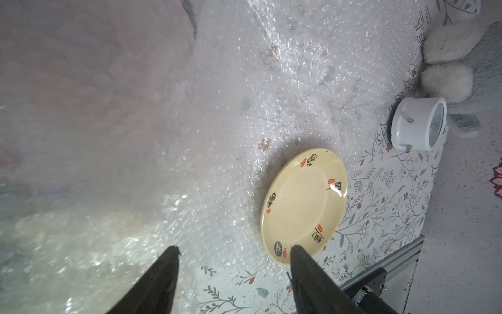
**Question:** What's the straight-line gap from fingertip to the cream plate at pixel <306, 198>? Measure in centimeters.
**Answer:** 16.8 cm

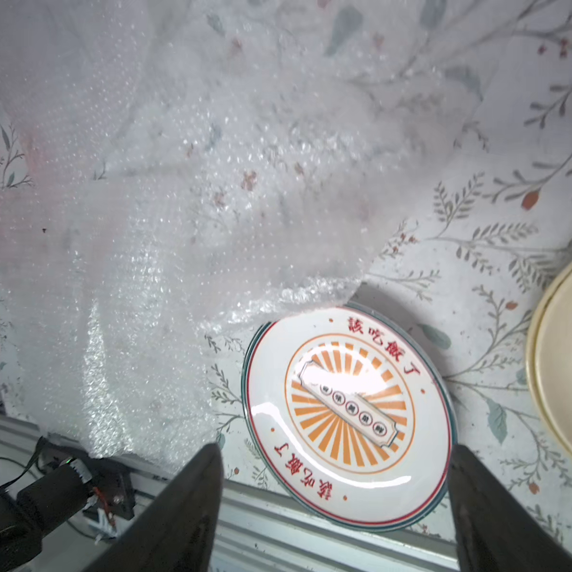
**Question:** What's the straight-line gap from fingertip to the white sunburst-patterned ceramic plate at pixel <346, 402>? Measure in centimeters.
**Answer:** 17.7 cm

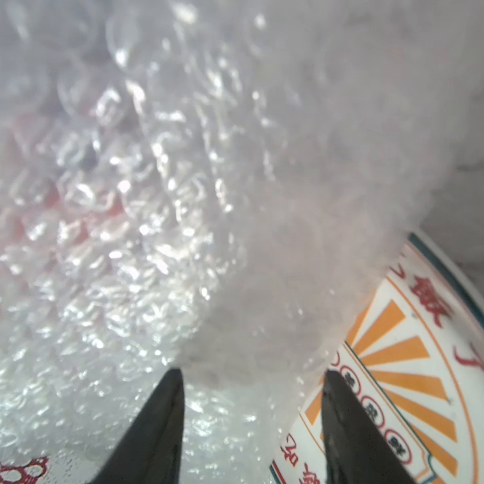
**Question:** What's the straight-line gap from fingertip to the white sunburst-patterned ceramic plate at pixel <428, 361>? Measure in centimeters.
**Answer:** 5.9 cm

